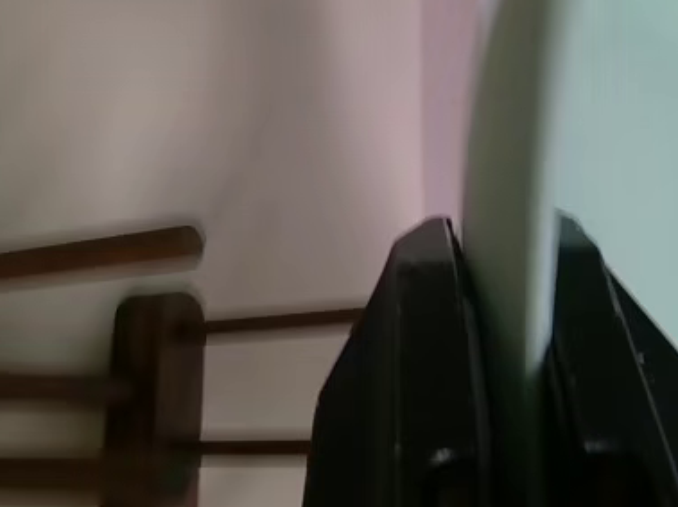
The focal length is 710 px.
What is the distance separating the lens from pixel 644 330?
6.6 cm

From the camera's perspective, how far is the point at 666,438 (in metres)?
0.06

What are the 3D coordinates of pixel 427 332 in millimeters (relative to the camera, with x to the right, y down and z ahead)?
(8, 7, 67)

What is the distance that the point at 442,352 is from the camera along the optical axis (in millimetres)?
65

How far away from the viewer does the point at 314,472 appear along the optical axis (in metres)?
0.06

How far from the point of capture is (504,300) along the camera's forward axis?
0.07m

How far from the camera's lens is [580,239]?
0.07 m

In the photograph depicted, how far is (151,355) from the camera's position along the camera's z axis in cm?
23.5

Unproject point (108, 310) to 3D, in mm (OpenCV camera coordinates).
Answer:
(-75, 18, 240)

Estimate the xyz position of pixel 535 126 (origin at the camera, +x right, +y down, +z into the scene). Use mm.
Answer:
(19, -13, 68)

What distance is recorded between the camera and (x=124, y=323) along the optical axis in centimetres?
24.0

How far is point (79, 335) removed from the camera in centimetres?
22.8
